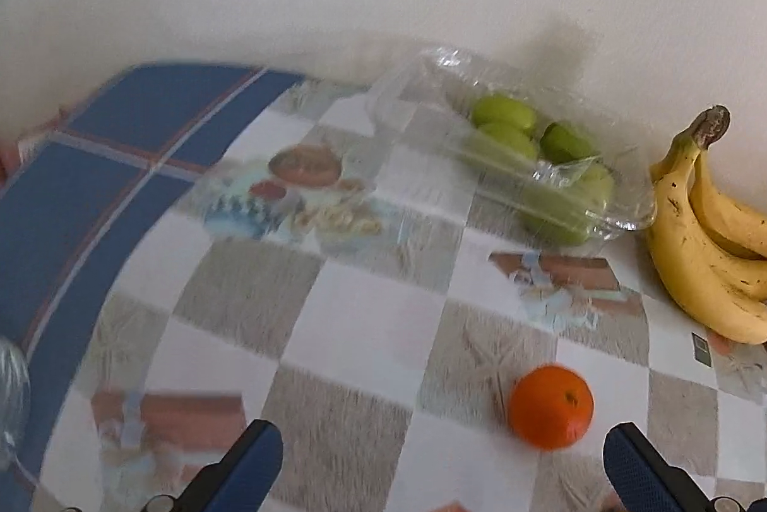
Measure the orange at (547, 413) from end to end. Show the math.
Real size ≈ 3.8 cm
Endpoints: (532, 445), (570, 370)
Size in the image = √((570 - 532)² + (445 - 370)²) = 84 px
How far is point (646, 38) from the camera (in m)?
0.21
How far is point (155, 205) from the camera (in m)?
0.20
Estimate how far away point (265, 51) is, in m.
0.29
